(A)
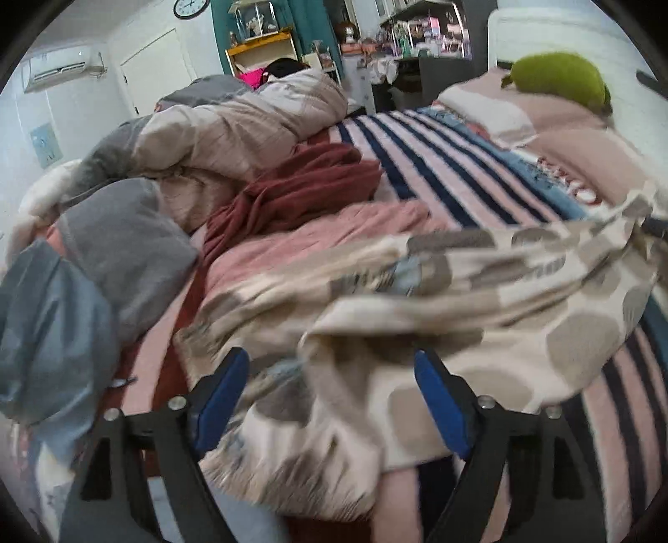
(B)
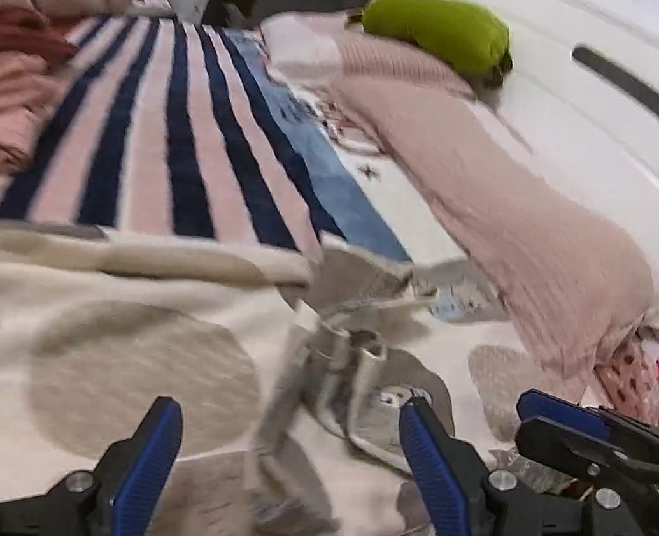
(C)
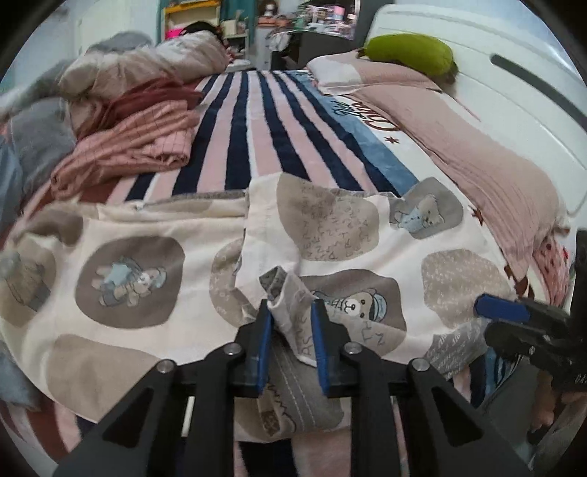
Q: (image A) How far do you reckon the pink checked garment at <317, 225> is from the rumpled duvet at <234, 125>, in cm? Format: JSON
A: {"answer_cm": 33.4}
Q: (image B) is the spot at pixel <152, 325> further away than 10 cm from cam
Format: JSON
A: {"answer": true}
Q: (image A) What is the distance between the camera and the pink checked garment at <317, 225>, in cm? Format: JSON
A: {"answer_cm": 30.7}
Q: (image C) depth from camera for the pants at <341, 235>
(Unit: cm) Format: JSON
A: {"answer_cm": 19.7}
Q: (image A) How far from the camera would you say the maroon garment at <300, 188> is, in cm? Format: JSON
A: {"answer_cm": 29.7}
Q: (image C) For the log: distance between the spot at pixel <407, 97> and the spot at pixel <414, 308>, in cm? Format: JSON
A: {"answer_cm": 62.5}
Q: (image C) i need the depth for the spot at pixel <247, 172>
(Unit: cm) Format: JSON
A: {"answer_cm": 27.7}
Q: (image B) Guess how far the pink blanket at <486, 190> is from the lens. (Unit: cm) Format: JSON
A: {"answer_cm": 47.7}
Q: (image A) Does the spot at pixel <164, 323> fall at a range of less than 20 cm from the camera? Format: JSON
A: {"answer": false}
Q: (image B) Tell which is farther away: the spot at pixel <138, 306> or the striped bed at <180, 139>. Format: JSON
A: {"answer": "striped bed at <180, 139>"}
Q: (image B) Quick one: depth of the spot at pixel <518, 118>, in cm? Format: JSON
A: {"answer_cm": 81.1}
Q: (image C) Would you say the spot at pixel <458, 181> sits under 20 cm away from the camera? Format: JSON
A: {"answer": false}
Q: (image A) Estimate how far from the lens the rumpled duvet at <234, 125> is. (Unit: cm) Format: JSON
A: {"answer_cm": 42.7}
